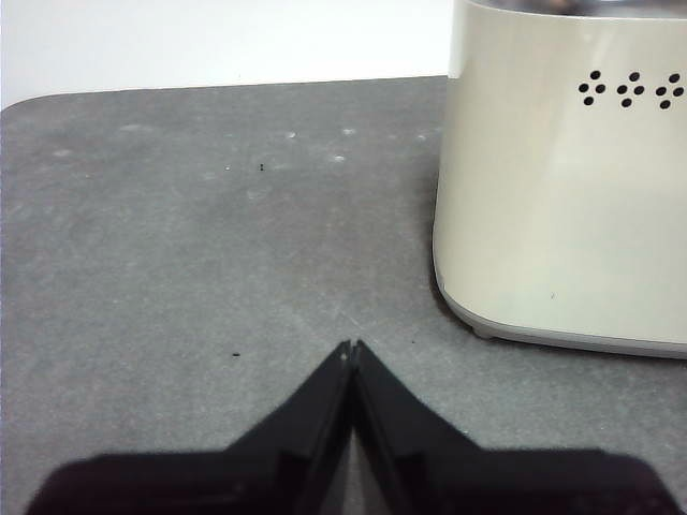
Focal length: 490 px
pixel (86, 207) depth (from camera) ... 41.6 centimetres
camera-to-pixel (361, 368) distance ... 11.1 centimetres
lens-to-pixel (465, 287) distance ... 25.9 centimetres
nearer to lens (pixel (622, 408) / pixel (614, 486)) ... pixel (614, 486)
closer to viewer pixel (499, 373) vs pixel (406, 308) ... pixel (499, 373)
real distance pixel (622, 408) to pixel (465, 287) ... 9.3 centimetres
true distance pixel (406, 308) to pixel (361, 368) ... 19.2 centimetres
